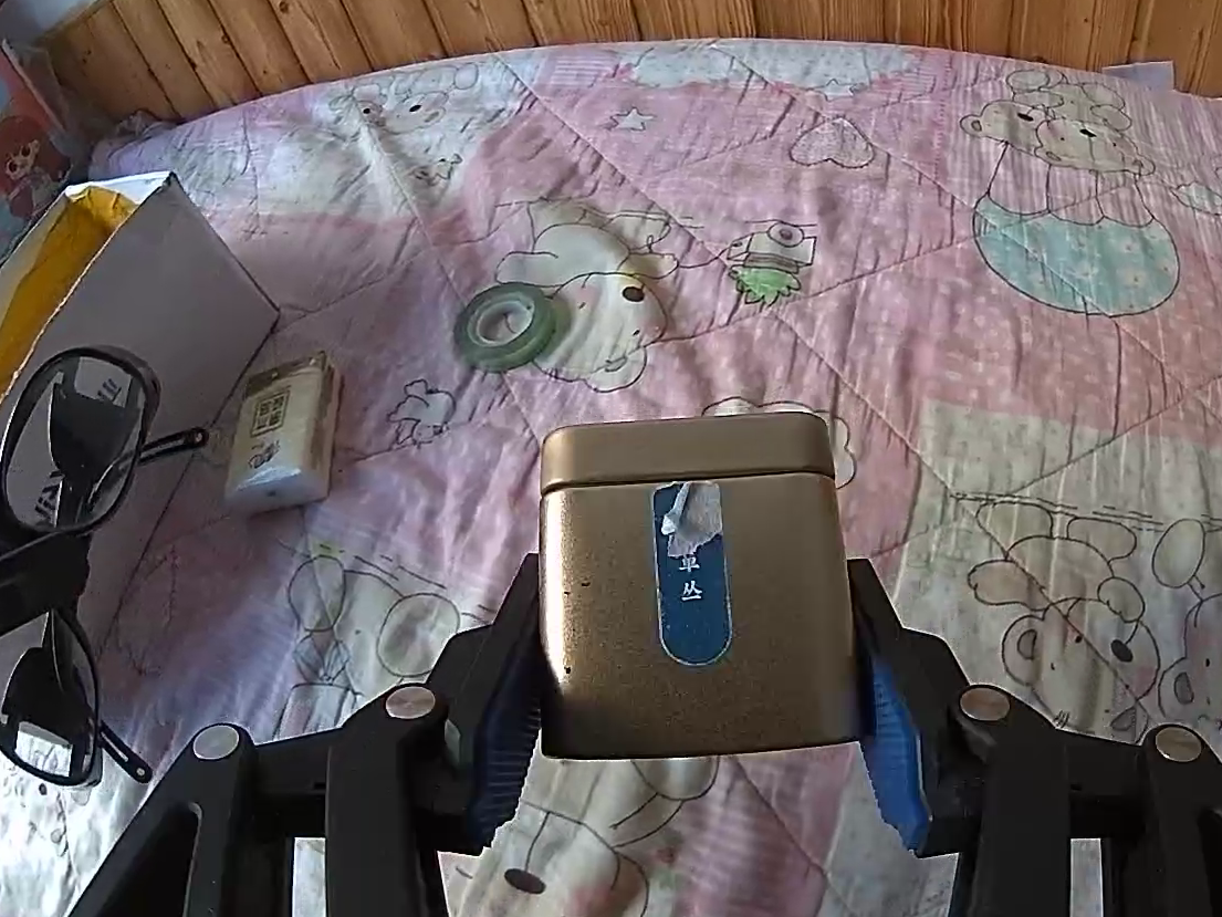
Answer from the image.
open gripper how much for the gold tin, in centimetres? Edge to edge, the gold tin spans 4.4 cm.
Estimate how far from the lens the pink quilt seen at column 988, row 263 is. Give it in centimetres. Along the camera's viewing axis, the pink quilt is 29.4 cm out.
quick check: the gold tin or the box seen at column 146, row 283 closer to cam? Between the box seen at column 146, row 283 and the gold tin, the nearer to the camera turns out to be the gold tin.
